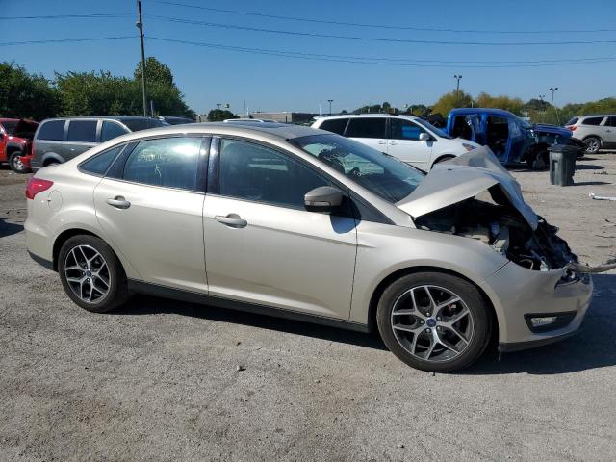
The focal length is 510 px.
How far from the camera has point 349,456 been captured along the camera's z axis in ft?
8.67

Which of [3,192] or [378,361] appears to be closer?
[378,361]

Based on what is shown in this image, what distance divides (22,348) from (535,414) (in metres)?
3.65

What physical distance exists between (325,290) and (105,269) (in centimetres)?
207

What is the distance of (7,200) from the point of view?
36.3 feet

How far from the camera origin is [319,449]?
270 centimetres

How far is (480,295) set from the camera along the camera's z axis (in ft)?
10.7

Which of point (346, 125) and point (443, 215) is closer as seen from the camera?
point (443, 215)

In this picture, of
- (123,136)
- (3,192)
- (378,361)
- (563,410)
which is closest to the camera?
(563,410)

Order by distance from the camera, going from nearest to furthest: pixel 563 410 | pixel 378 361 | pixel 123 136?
pixel 563 410 < pixel 378 361 < pixel 123 136

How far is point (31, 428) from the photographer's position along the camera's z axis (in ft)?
9.53

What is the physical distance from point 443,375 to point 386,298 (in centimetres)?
64

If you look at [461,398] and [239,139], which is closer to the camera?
[461,398]

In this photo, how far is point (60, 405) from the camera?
3.12 meters

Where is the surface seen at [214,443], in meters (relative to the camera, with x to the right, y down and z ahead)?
(-0.51, 1.16, 2.77)

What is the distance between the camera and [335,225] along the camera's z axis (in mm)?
3527

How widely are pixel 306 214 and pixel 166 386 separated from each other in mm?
1498

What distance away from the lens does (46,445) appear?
9.07 ft

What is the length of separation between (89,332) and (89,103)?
144 ft

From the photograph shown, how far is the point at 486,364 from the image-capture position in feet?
11.8

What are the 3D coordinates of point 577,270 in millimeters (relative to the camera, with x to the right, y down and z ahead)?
(1893, 281, 3562)

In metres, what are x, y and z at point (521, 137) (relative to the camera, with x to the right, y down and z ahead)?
(6.83, -3.01, 16.22)

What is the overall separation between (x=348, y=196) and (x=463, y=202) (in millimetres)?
1017
